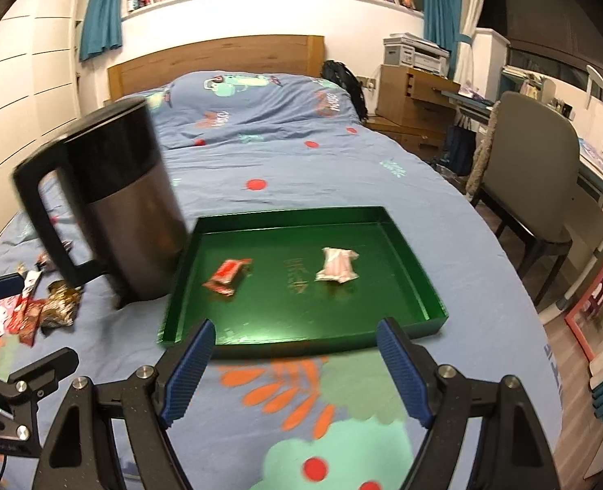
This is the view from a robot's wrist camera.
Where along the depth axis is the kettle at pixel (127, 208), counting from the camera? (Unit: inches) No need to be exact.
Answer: Maybe 8 inches.
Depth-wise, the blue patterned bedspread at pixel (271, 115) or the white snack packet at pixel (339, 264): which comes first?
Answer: The closer one is the white snack packet.
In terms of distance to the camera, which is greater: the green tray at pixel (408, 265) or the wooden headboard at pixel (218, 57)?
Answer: That's the wooden headboard.
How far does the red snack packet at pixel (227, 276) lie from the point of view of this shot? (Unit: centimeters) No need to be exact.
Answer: 29 centimeters, roughly.
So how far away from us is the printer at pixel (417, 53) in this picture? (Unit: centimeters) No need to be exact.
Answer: That's 121 centimeters.
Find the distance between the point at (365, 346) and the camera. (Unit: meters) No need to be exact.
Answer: It's about 0.23 meters away.
